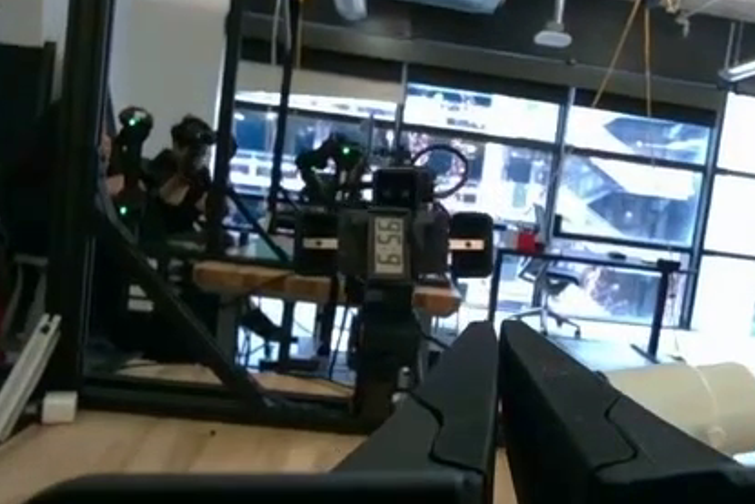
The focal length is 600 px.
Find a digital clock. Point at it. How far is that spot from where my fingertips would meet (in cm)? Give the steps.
Where the fingertips would meet: at (509, 352), depth ≈ 10.9 cm
Digital clock: at (388, 228), depth ≈ 54.2 cm
Ahead = object depth − fingertip depth = 54.2 − 10.9 = 43.3 cm
Right of the fingertips ≈ -6.8 cm
Down from the fingertips ≈ -3.9 cm
Total distance = √(ahead² + right² + down²) = √(43.3² + (-6.8)² + (-3.9)²) = 44.0 cm
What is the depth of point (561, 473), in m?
0.069
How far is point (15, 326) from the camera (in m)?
2.170
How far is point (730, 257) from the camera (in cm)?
455.6
